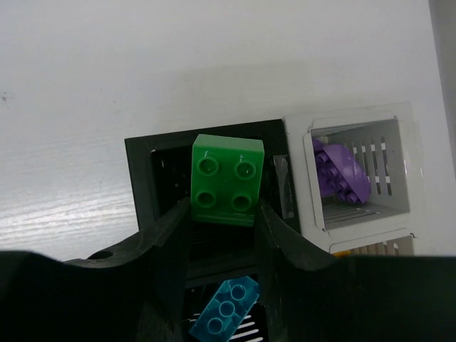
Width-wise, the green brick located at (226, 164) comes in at three centimetres.
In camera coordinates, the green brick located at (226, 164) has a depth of twelve centimetres.
